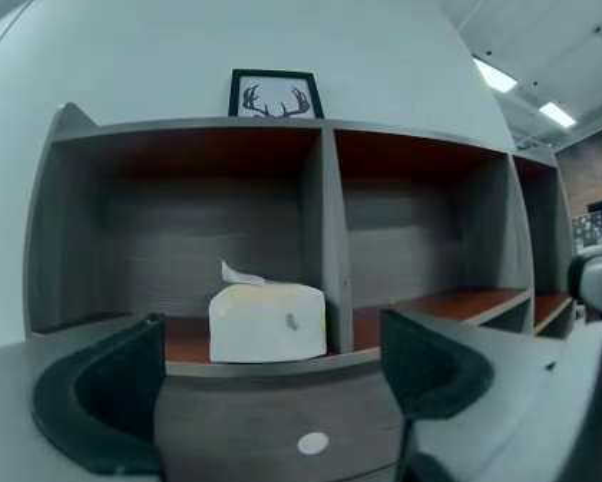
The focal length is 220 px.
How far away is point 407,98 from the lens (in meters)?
0.38

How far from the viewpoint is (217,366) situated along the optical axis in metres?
0.15

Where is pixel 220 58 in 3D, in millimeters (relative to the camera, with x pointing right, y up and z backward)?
(-150, 349, -306)

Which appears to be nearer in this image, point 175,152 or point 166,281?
point 175,152

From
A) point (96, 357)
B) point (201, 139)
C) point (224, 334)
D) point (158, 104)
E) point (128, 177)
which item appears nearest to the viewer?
point (96, 357)

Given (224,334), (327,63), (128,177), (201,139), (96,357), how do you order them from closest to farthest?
(96,357), (224,334), (201,139), (128,177), (327,63)

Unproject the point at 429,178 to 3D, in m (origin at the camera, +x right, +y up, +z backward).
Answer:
(0.231, 0.103, -0.350)

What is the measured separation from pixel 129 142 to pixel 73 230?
0.14m

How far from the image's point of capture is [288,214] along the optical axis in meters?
0.30

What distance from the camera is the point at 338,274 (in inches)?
7.04

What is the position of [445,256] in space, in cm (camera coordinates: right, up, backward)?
(25.3, -3.3, -35.5)

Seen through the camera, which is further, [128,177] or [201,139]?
[128,177]

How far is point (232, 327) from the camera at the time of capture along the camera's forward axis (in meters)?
0.15

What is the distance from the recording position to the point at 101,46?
0.25 meters

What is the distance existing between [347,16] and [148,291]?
749mm

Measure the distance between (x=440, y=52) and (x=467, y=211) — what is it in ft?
1.67

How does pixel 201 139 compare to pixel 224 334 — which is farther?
pixel 201 139

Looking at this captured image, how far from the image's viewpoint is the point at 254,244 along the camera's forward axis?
291 millimetres

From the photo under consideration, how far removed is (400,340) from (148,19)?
726mm

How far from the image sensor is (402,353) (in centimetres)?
7.4

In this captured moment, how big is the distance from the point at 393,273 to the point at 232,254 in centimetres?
24.1

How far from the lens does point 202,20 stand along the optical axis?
1.003ft

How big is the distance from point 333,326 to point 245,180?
0.22 meters
